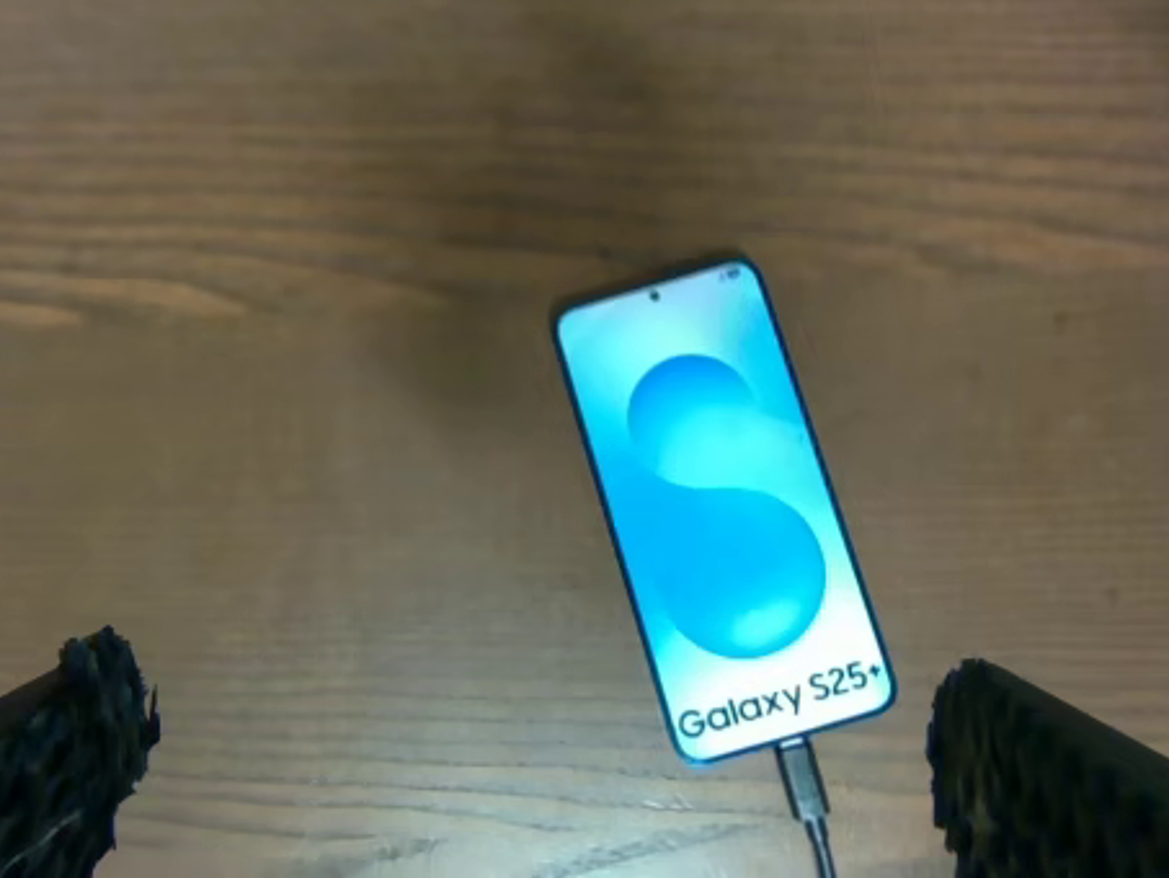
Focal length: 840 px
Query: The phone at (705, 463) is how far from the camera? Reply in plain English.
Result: Looking through the camera, the phone at (705, 463) is about 28.1 centimetres away.
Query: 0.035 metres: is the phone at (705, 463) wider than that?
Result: yes
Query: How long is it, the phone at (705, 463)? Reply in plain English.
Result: The estimated length of the phone at (705, 463) is 15.6 centimetres.
